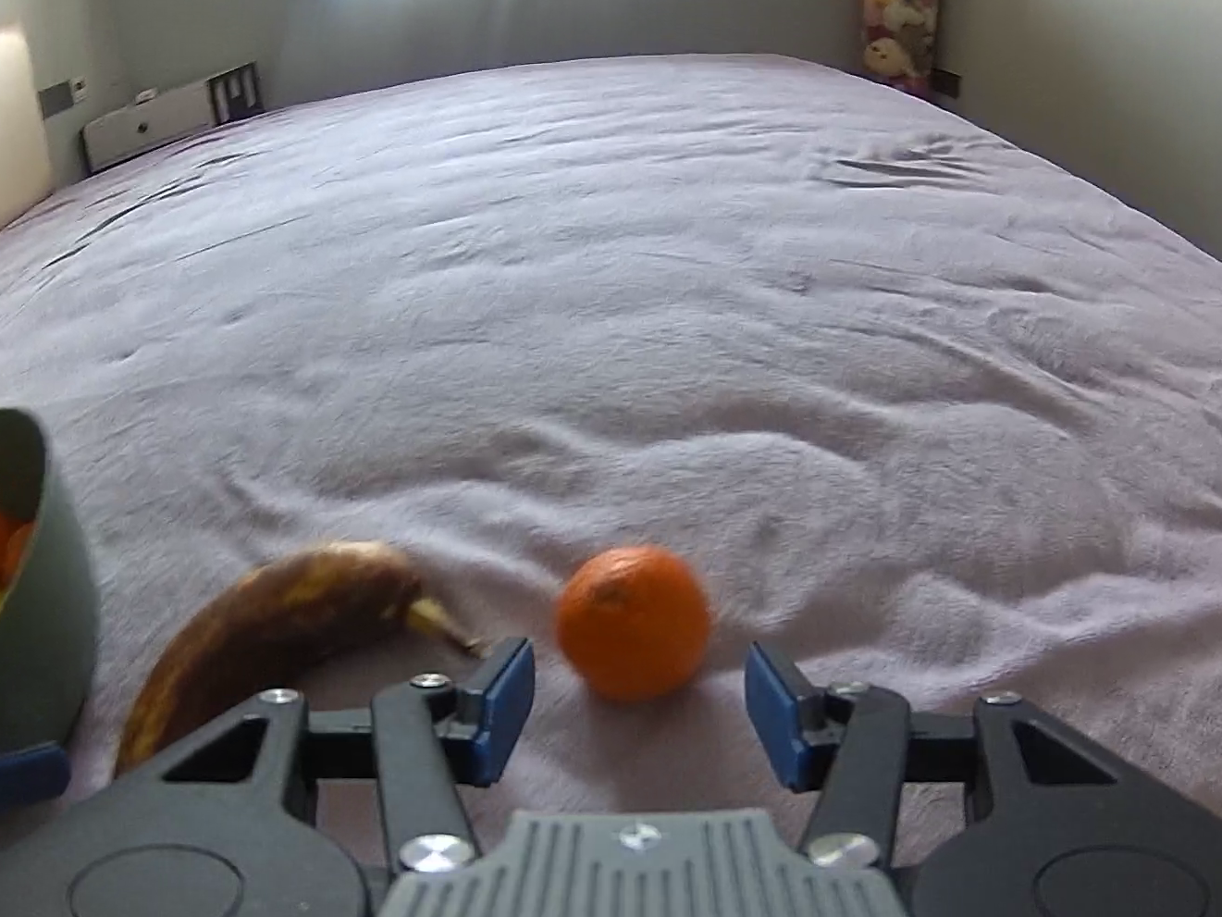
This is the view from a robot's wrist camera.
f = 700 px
From the camera's perspective, is 'to the left of the brown banana at (x=330, y=600)' a wrong description of where the orange at (x=634, y=625) is?
yes
If a laser pointer held at the orange at (x=634, y=625) put its dot on the brown banana at (x=330, y=600), in which direction across the image was it shining, right or left?
left
